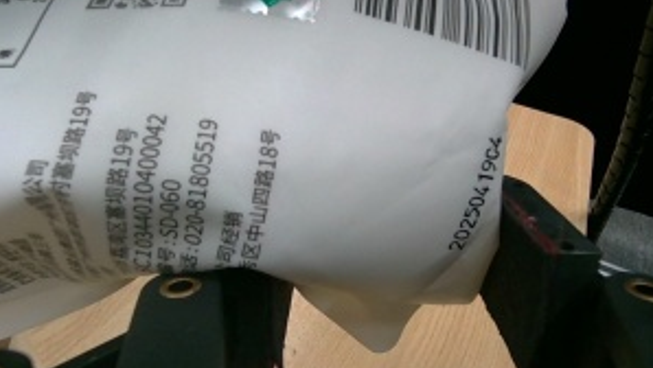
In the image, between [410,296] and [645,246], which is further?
[645,246]

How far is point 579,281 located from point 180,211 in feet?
0.194

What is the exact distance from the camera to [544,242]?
71 mm

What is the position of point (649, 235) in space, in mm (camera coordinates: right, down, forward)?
(778, 124, 1119)

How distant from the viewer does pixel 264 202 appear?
0.224 feet

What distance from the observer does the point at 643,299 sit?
2.53 inches

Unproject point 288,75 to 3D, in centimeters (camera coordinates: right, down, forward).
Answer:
(-0.6, -1.6, 7.0)

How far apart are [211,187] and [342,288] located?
28mm

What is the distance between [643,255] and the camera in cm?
109.7

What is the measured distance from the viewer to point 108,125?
6.8 centimetres

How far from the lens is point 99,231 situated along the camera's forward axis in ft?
0.231

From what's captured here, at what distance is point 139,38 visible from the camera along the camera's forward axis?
7.3 cm

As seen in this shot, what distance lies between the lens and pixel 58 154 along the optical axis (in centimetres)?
6.7

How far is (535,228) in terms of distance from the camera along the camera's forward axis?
75mm

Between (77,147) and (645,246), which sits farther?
(645,246)

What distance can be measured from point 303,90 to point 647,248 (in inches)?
51.13

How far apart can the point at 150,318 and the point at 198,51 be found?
39 millimetres

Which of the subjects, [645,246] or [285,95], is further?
[645,246]

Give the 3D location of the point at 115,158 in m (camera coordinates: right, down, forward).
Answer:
(-0.030, -0.004, 0.067)

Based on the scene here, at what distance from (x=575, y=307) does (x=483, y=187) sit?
0.023 metres

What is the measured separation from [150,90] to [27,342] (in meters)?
0.169
